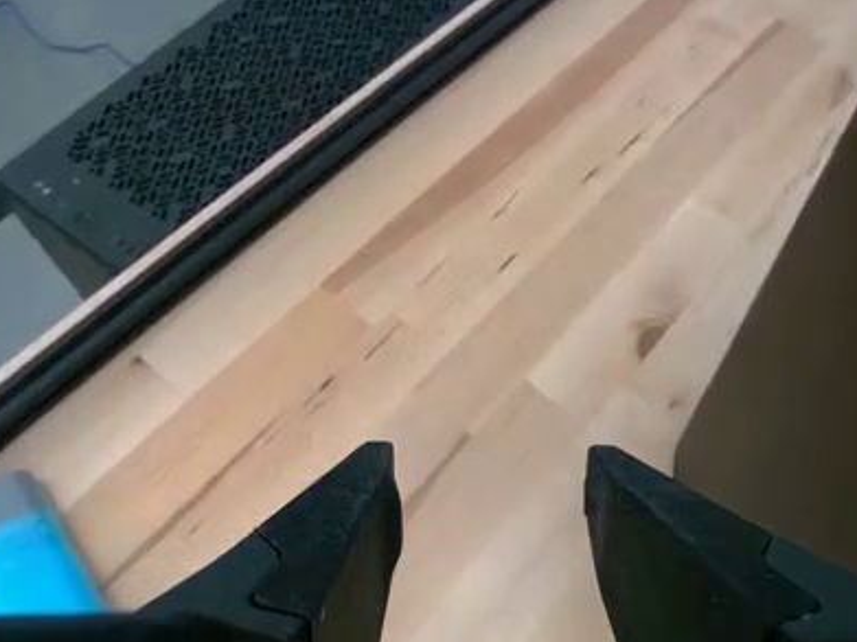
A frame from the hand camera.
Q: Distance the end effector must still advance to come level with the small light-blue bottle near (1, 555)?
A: 0.184 meters forward.
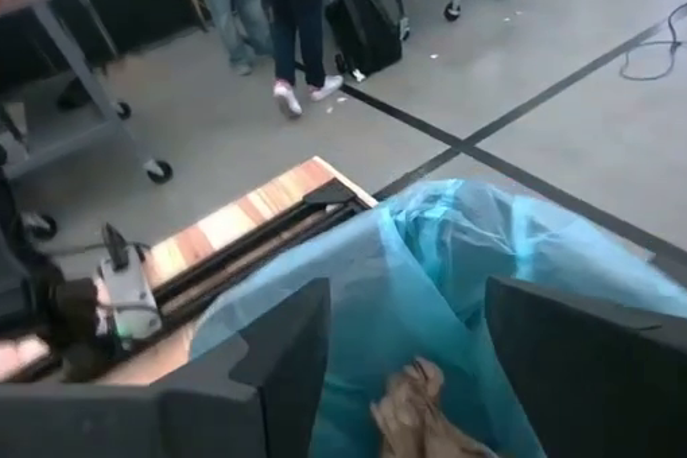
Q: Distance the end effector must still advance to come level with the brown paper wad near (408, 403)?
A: 0.114 meters forward.
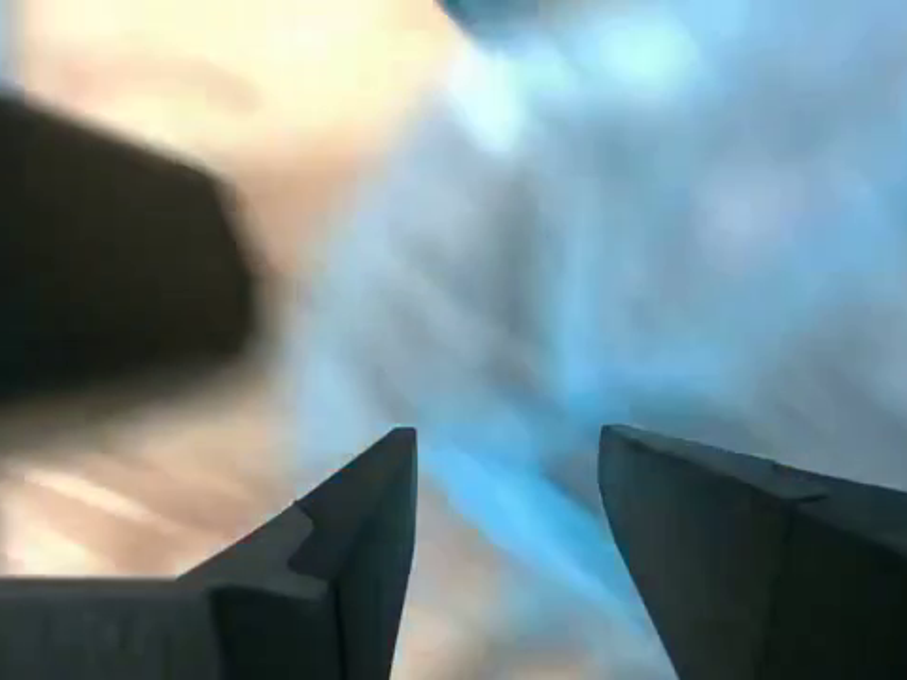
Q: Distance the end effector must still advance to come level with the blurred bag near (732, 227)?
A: 0.149 meters forward.
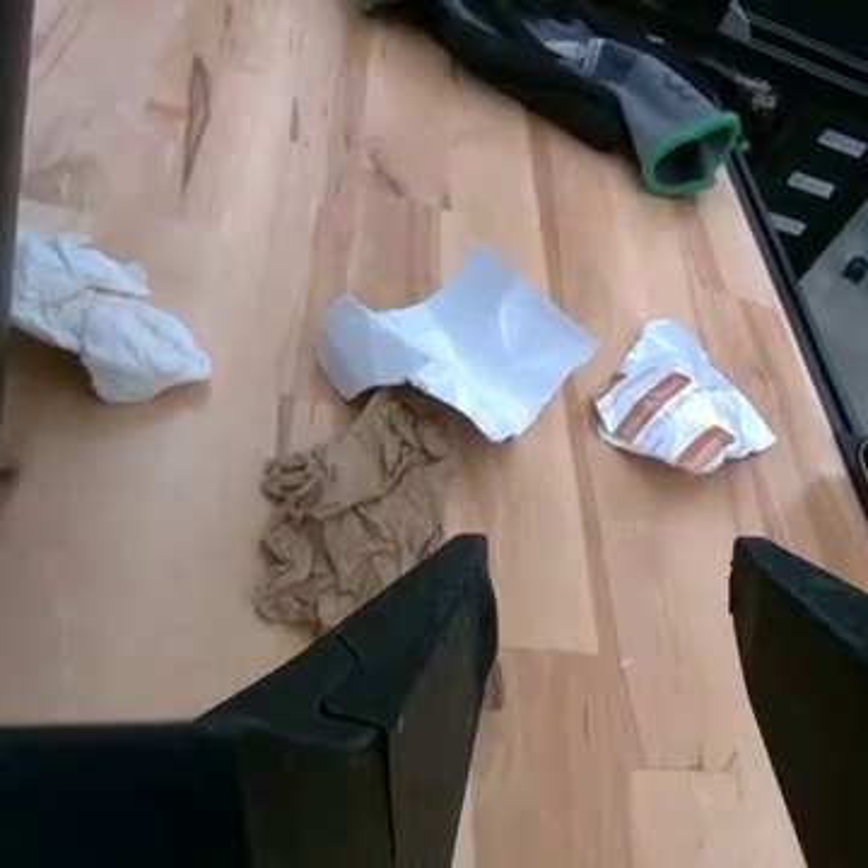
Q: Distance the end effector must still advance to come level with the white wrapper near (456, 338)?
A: 0.192 meters forward.
